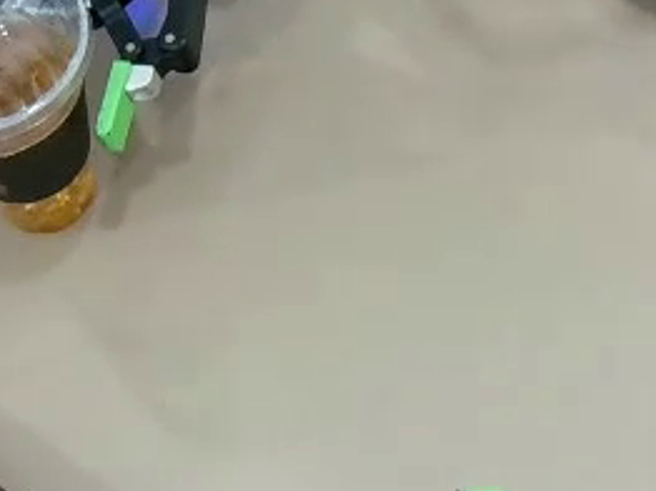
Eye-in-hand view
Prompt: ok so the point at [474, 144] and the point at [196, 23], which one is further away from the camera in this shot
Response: the point at [474, 144]

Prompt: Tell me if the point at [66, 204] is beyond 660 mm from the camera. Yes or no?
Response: no

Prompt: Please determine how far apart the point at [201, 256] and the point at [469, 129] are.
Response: 171 mm

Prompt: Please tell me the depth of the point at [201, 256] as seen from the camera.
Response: 480 mm

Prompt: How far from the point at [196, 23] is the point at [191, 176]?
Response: 109 mm

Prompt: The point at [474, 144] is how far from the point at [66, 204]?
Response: 231 mm

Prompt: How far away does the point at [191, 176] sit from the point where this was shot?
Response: 498 mm

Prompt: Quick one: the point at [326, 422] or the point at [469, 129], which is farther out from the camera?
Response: the point at [469, 129]

